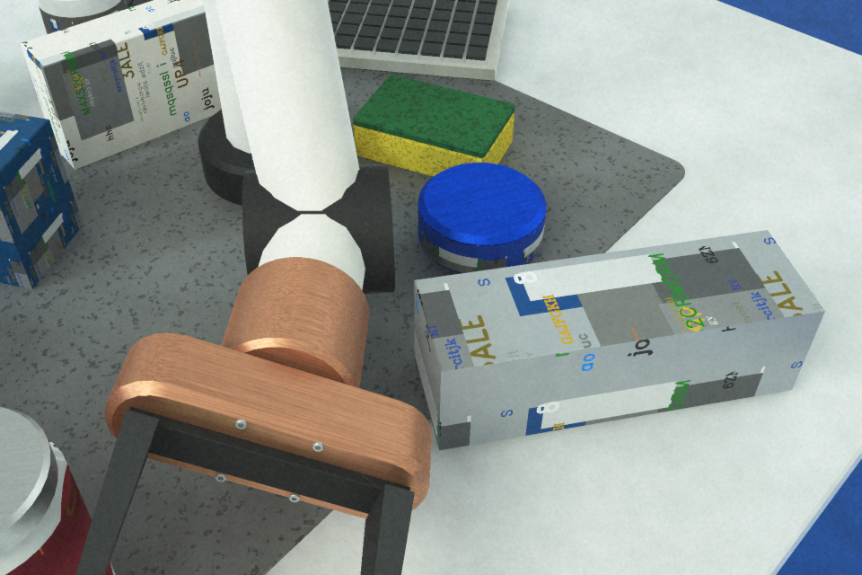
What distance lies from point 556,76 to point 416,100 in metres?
0.154

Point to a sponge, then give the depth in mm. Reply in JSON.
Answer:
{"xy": [431, 127], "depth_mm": 691}

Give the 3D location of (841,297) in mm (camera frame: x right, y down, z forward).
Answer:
(266, 7, 621)

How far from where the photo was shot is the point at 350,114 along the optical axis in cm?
76.2

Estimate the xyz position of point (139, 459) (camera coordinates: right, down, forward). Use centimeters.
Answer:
(-11.5, 6.8, 38.0)

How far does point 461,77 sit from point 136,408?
48.0 cm

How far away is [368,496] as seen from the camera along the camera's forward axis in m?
0.422

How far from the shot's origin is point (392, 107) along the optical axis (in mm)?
709

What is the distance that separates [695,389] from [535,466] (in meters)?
0.101

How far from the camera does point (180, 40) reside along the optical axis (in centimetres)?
70.2

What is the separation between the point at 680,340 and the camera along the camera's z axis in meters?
0.507

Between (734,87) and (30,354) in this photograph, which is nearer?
(30,354)

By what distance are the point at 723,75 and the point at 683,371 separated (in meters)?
0.381

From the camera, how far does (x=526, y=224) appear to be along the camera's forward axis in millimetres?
614

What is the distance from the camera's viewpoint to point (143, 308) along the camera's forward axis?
60.6 cm

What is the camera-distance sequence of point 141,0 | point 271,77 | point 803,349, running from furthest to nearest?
point 141,0 > point 803,349 > point 271,77

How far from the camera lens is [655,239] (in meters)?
0.661

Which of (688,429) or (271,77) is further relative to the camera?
(688,429)
